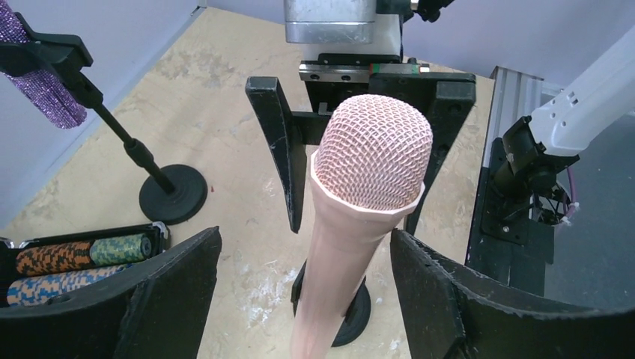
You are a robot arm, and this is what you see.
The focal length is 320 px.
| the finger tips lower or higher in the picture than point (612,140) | Lower |
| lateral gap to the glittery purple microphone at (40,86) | 27 cm to the left |
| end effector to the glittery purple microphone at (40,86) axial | 20 cm |
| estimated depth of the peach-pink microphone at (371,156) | 11 cm |
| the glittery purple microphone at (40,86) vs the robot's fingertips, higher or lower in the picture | Higher |
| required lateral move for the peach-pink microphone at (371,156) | Right |
